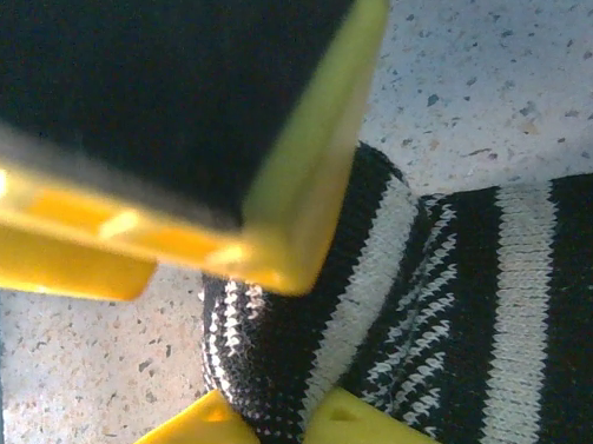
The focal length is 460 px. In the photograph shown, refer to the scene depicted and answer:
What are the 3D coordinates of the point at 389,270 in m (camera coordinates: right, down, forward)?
(0.018, 0.009, 0.090)

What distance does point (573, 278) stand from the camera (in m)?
0.09

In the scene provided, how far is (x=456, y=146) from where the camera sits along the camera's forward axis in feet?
0.40

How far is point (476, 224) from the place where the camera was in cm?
10.8

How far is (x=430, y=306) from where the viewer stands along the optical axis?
0.10 meters

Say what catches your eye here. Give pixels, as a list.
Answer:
- blurred yellow-and-black block (138, 116)

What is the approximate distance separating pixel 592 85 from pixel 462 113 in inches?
1.14

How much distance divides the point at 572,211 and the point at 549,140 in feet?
0.07

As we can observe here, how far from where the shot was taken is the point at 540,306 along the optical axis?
0.10m

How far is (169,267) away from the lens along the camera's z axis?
14.9 centimetres

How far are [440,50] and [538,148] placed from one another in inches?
1.74

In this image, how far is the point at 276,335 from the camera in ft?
0.26

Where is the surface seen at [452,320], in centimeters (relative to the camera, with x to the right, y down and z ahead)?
(3.4, 2.2, 10.1)

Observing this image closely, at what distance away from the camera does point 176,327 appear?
0.14 m

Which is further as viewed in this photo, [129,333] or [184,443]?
[129,333]

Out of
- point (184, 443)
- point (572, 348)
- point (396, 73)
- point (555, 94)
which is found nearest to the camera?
point (184, 443)

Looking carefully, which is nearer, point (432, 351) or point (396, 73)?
point (432, 351)
